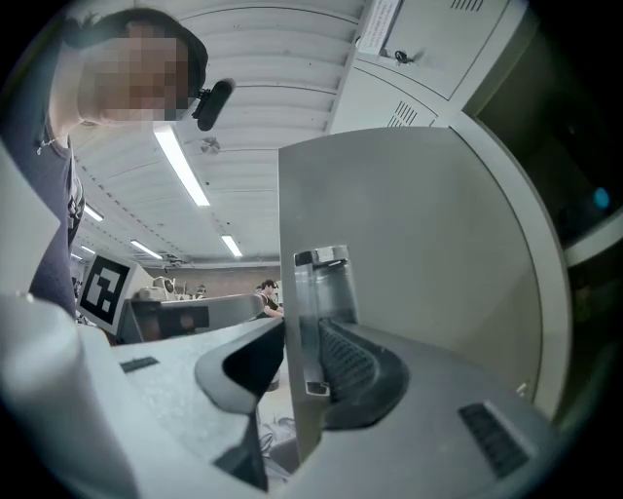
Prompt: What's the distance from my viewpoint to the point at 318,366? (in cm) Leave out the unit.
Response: 9.6

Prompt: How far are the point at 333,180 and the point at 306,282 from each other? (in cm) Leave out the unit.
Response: 9.3

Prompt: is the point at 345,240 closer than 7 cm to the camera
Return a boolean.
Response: false

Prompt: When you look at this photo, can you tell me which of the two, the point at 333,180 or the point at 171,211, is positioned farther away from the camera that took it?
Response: point at 171,211

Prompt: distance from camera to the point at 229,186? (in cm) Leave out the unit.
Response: 198.8

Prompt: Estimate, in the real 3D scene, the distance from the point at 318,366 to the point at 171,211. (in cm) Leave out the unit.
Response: 325.9

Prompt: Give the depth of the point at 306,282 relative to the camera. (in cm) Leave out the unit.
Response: 11.2

